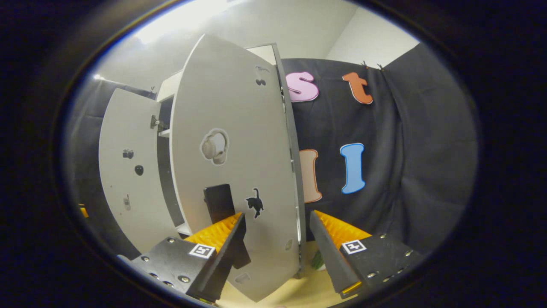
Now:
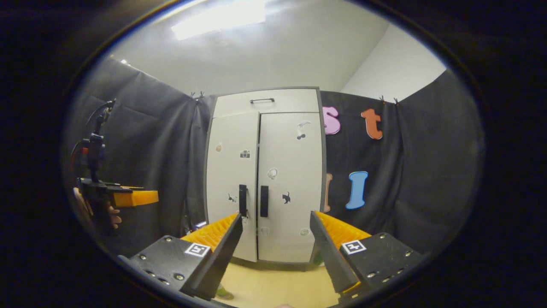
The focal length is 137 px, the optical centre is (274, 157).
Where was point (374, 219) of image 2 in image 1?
[380, 202]
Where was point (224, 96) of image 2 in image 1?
[168, 78]
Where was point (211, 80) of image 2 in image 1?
hidden
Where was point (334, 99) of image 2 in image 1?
[306, 64]
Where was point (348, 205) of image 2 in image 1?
[344, 189]
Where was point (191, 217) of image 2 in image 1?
hidden
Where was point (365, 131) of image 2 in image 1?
[351, 95]
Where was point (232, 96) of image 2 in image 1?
[175, 75]
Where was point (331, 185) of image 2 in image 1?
[318, 163]
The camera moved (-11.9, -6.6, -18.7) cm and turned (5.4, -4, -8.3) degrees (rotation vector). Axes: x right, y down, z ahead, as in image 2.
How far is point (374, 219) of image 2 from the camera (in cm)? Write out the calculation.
Match in image 1: (380, 202)
Lens distortion: too large to triangulate
Depth by eye ≈ 74.0 cm
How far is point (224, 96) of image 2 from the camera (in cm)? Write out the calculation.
Match in image 1: (168, 78)
Lens distortion: too large to triangulate
Depth by eye ≈ 62.6 cm
